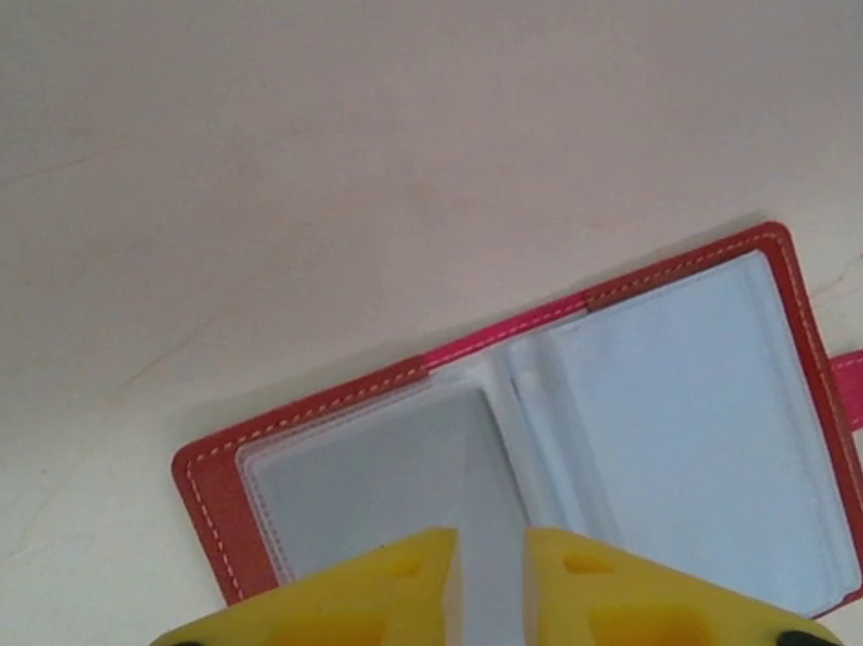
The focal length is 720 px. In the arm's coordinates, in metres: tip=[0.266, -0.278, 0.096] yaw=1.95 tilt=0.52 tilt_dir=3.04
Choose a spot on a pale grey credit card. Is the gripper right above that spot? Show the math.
Pale grey credit card: pixel (493, 498)
Spot straight below the gripper: (406, 448)
Error right in the picture ≈ 0.020 m
Error up in the picture ≈ -0.014 m
Picture right, in the arm's axes = (cos(yaw), sin(yaw)) = (cos(1.95), sin(1.95)) = (-0.370, 0.929)
Picture up, in the arm's axes = (-sin(yaw), cos(yaw)) = (-0.929, -0.370)
Move = error right * picture right + error up * picture up = 0.020 * (-0.370, 0.929) + (-0.014) * (-0.929, -0.370) = (0.006, 0.024) m
New position = tip + move = (0.266, -0.278) + (0.006, 0.024) = (0.272, -0.254) m
Length of the move = sqrt(0.006^2 + 0.024^2) = 0.025 m
Lined up (within 0.02 m)? 0.025 >= 0.02, so no
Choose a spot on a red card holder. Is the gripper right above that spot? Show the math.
Red card holder: pixel (663, 296)
Spot straight below the gripper: (406, 448)
Error right in the picture ≈ 0.065 m
Error up in the picture ≈ 0.034 m
Picture right, in the arm's axes = (cos(yaw), sin(yaw)) = (cos(1.95), sin(1.95)) = (-0.370, 0.929)
Picture up, in the arm's axes = (-sin(yaw), cos(yaw)) = (-0.929, -0.370)
Move = error right * picture right + error up * picture up = 0.065 * (-0.370, 0.929) + 0.034 * (-0.929, -0.370) = (-0.056, 0.048) m
New position = tip + move = (0.266, -0.278) + (-0.056, 0.048) = (0.210, -0.230) m
Length of the move = sqrt((-0.056)^2 + 0.048^2) = 0.074 m
Lined up (within 0.02 m)? 0.074 >= 0.02, so no
